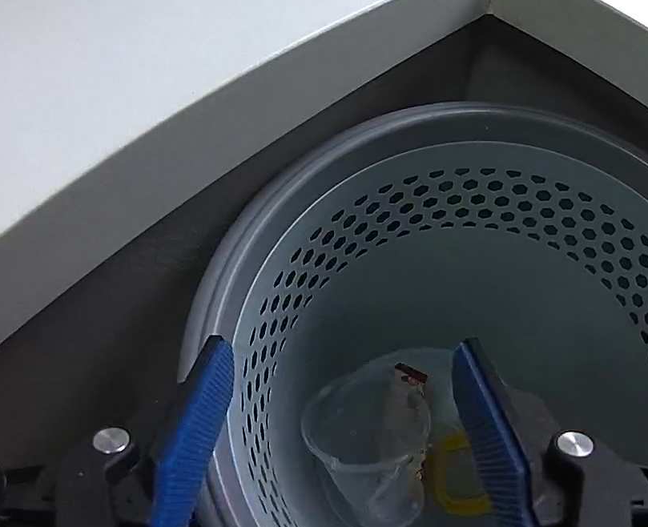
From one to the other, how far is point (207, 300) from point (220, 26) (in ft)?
0.321

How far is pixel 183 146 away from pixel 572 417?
340mm

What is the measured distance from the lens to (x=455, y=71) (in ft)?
0.837

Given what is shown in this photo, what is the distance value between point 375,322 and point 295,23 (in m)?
0.242

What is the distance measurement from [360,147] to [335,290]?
101 mm

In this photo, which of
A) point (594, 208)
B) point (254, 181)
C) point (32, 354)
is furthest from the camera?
point (594, 208)

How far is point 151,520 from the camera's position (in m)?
0.065

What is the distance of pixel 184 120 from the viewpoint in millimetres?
135

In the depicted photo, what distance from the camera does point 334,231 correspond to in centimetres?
24.4

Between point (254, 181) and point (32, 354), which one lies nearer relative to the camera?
point (32, 354)

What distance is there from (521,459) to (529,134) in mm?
193

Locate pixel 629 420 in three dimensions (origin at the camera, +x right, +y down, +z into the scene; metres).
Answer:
(0.193, 0.105, 0.260)

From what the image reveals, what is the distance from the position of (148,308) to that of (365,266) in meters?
0.142

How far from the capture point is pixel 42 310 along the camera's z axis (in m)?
0.141

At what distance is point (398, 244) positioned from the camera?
0.291m

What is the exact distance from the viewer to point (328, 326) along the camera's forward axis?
0.309 m

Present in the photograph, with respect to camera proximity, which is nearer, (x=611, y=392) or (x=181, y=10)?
(x=181, y=10)

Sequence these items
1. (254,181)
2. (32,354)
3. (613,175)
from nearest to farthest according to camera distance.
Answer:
(32,354)
(254,181)
(613,175)

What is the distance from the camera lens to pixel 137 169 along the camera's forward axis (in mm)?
134

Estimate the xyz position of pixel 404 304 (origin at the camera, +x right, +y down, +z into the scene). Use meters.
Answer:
(0.058, 0.030, 0.351)

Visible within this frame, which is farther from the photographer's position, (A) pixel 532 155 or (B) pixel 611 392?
(B) pixel 611 392

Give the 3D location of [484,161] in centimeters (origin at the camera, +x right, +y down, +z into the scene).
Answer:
(8.4, -5.3, 24.3)

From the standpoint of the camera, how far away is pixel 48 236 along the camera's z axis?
123 mm
